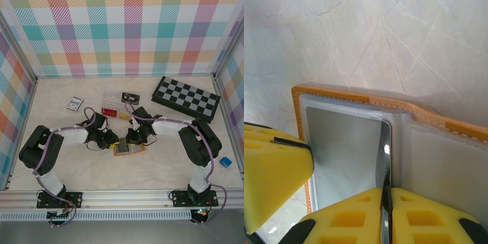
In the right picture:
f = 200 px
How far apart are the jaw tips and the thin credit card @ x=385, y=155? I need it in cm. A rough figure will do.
2 centimeters
